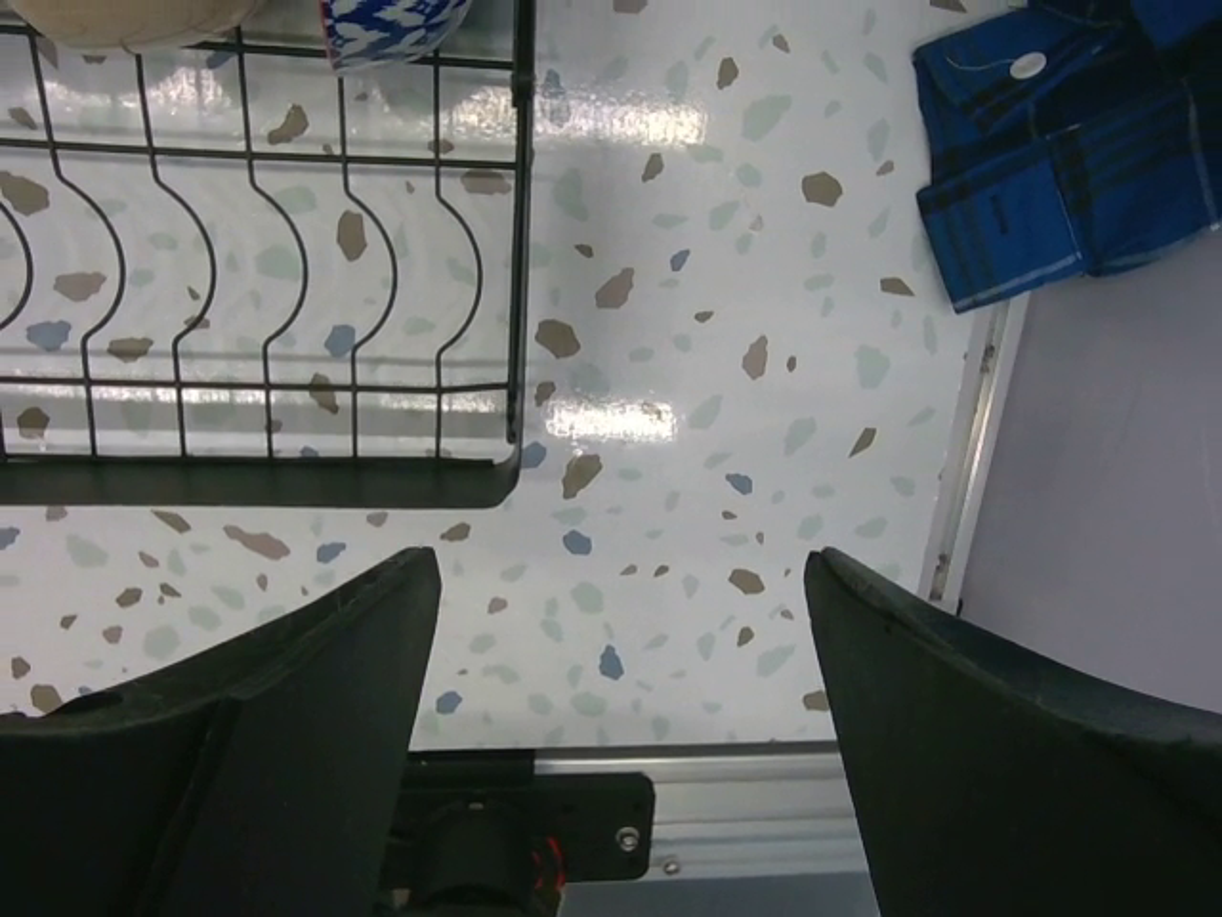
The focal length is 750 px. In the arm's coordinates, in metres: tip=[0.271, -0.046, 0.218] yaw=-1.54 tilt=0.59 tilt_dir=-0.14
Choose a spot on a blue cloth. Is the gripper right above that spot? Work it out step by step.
Blue cloth: at (1075, 170)
Where the gripper would land: (570, 376)
Gap right in the picture ≈ 0.208 m
Gap up in the picture ≈ 0.091 m
Picture right, in the arm's axes = (cos(yaw), sin(yaw)) = (cos(-1.54), sin(-1.54)) = (0.031, -1.000)
Picture up, in the arm's axes = (-sin(yaw), cos(yaw)) = (1.000, 0.031)
Move = gap right × picture right + gap up × picture up = 0.208 × (0.031, -1.000) + 0.091 × (1.000, 0.031) = (0.097, -0.205) m
New position = tip + move = (0.271, -0.046) + (0.097, -0.205) = (0.368, -0.251) m
Length of the move = √(0.097² + (-0.205)²) = 0.227 m
Lined up (within 0.02 m)? 0.227 ≥ 0.02, so no
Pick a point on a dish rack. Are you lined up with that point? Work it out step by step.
Dish rack: at (264, 253)
Where the gripper would land: (570, 376)
Gap right in the picture ≈ -0.129 m
Gap up in the picture ≈ 0.056 m
Picture right, in the arm's axes = (cos(yaw), sin(yaw)) = (cos(-1.54), sin(-1.54)) = (0.031, -1.000)
Picture up, in the arm's axes = (-sin(yaw), cos(yaw)) = (1.000, 0.031)
Move = gap right × picture right + gap up × picture up = -0.129 × (0.031, -1.000) + 0.056 × (1.000, 0.031) = (0.052, 0.131) m
New position = tip + move = (0.271, -0.046) + (0.052, 0.131) = (0.323, 0.085) m
Length of the move = √(0.052² + 0.131²) = 0.141 m
Lined up (within 0.02 m)? 0.141 ≥ 0.02, so no
